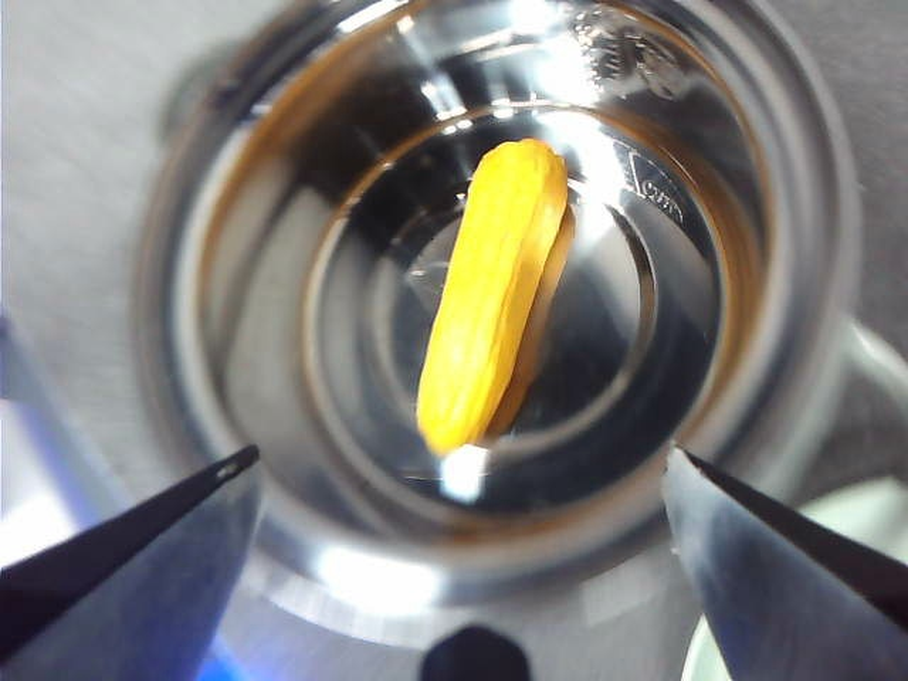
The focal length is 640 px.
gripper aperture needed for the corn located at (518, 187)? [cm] 3.5 centimeters
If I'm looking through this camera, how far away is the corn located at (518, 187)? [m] 0.256 meters
